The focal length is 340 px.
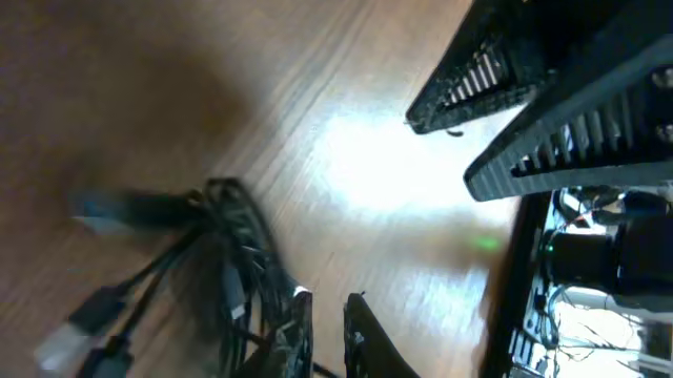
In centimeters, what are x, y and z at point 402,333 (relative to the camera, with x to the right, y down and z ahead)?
(5.6, 12.4, 29.2)

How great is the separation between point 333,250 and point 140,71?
164 mm

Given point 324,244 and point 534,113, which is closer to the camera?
point 534,113

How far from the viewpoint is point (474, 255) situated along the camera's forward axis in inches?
14.32

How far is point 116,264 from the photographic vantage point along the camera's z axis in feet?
0.556

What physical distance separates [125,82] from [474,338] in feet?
1.245

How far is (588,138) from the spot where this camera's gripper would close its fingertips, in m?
0.104

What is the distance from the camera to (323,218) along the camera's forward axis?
0.809 feet

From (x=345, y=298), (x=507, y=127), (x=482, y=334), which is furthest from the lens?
(x=482, y=334)

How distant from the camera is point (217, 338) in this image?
19.8 centimetres

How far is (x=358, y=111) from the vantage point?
0.885 feet

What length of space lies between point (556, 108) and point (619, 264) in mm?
330

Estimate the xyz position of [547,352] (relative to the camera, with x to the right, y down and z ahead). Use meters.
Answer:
(0.247, 0.192, 0.397)

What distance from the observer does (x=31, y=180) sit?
0.151 m

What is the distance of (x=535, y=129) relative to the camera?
10.8 centimetres

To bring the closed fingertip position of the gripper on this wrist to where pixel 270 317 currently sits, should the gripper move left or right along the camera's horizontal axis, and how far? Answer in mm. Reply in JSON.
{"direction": "left", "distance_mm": 40}

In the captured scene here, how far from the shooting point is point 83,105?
16.4 centimetres

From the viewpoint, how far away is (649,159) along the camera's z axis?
11.2 centimetres

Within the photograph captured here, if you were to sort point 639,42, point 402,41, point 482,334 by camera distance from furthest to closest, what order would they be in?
point 482,334
point 402,41
point 639,42

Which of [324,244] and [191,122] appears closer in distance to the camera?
[191,122]

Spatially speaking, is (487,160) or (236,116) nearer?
(487,160)

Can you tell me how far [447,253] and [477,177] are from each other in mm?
232

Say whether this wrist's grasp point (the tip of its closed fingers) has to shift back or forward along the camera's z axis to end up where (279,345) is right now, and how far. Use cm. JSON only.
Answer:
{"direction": "back", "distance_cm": 3.2}

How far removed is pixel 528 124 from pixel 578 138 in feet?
0.080

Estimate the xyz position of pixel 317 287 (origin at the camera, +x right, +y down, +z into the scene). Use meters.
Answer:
(-0.014, 0.069, 0.242)

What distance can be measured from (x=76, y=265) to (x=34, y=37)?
0.106 m

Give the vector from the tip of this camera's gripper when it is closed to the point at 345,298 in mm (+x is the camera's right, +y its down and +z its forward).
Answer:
(7, 48, 161)
